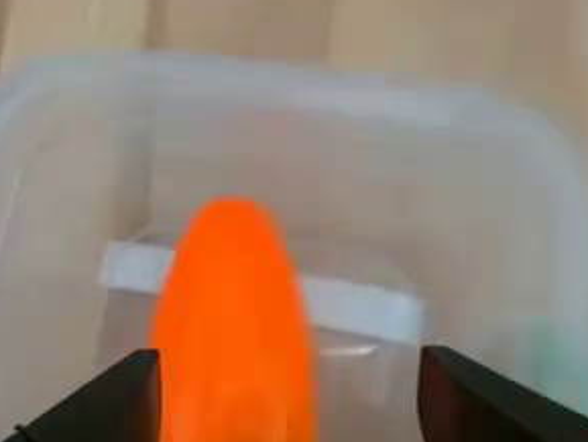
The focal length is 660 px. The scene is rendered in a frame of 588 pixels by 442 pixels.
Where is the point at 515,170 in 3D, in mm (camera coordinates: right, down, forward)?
(56, -13, 175)

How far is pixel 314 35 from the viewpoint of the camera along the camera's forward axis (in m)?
0.182

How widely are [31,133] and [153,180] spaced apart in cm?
3.6

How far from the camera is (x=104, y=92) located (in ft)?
0.572

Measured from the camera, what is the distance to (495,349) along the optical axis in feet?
0.536

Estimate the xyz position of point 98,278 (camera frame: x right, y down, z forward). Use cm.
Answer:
(-5.0, 1.4, 16.3)

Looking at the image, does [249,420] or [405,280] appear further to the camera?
[405,280]

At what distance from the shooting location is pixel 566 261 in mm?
169

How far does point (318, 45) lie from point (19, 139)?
0.275ft

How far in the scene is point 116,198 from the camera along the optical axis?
0.551 ft

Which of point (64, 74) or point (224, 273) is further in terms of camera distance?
point (64, 74)

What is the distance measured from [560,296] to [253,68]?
97mm

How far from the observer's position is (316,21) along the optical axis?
0.183 metres

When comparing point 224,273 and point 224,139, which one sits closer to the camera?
point 224,273

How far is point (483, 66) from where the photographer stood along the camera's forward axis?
7.14 inches

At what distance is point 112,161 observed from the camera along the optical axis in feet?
0.558

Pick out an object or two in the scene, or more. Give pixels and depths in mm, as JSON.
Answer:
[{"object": "orange carrot", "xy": [232, 381], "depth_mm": 114}]

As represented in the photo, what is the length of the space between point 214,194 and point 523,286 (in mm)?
80
